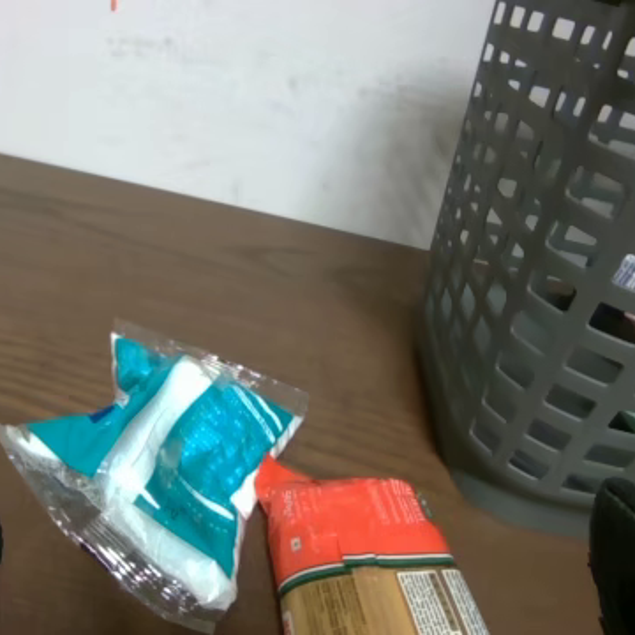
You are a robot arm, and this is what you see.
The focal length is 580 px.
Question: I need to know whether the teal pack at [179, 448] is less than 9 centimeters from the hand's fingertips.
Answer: No.

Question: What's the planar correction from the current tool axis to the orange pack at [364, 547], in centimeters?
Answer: Move 4.0 centimeters right and 12.3 centimeters down.

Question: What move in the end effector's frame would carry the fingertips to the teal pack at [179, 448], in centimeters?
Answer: It's 4.0 centimeters left, 9.1 centimeters down and 13.2 centimeters forward in the gripper's frame.

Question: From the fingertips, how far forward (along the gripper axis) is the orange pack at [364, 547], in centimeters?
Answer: 10.5 centimeters from the fingertips.

